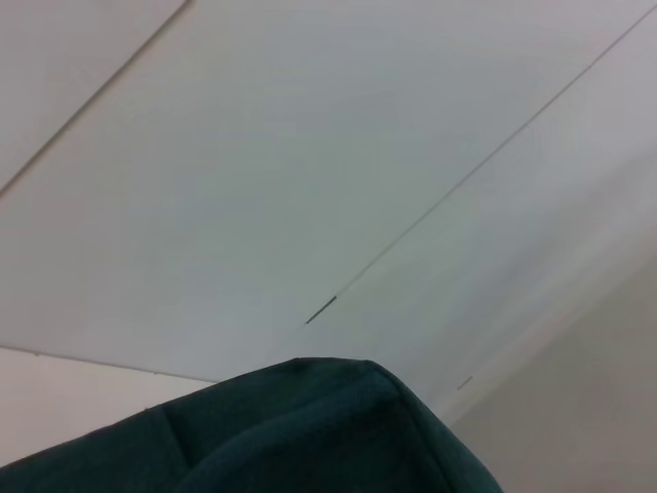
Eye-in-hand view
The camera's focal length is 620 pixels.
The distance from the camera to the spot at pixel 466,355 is 116.1 cm.
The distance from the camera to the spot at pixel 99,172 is 35.4 cm.
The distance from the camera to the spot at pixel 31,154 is 32.0 cm.
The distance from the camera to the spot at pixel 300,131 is 42.6 cm.
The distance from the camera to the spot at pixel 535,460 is 156.2 cm.
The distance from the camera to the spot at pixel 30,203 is 34.3 cm.
